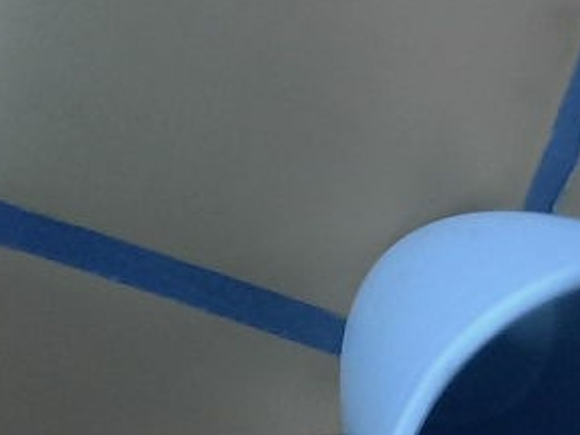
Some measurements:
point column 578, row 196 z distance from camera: 245 mm.
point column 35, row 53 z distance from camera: 232 mm.
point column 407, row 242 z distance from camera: 233 mm.
